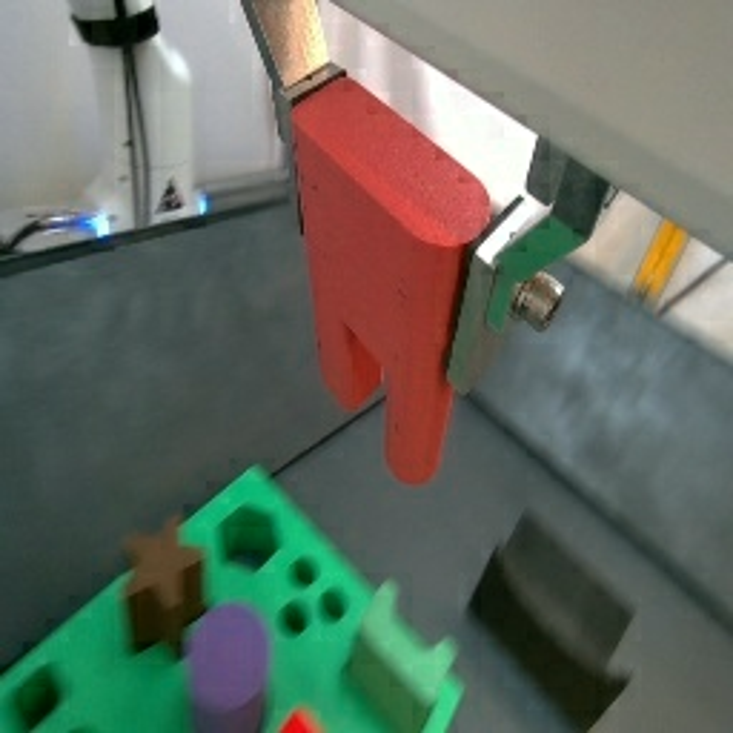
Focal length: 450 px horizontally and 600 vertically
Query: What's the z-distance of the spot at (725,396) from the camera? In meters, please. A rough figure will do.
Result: Around 0.53 metres.
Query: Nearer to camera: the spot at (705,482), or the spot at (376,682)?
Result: The spot at (376,682).
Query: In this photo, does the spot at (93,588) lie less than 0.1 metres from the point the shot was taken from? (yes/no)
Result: No.
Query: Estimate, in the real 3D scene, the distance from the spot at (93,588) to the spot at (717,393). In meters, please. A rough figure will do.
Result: Around 0.68 metres.
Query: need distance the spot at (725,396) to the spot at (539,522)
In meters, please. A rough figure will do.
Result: Around 0.27 metres.
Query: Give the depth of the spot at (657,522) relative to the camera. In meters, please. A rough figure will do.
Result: Around 0.52 metres.
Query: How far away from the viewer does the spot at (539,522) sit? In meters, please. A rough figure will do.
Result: Around 0.47 metres.
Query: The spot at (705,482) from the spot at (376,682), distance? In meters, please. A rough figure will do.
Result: Around 0.45 metres.
